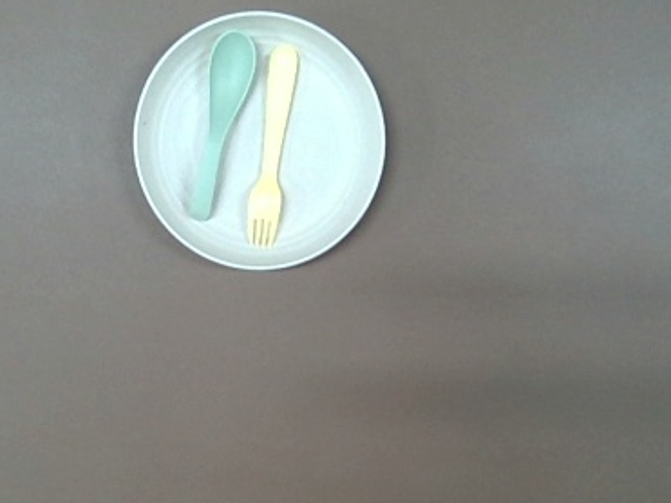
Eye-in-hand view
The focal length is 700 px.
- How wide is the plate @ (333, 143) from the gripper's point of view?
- 199 mm.
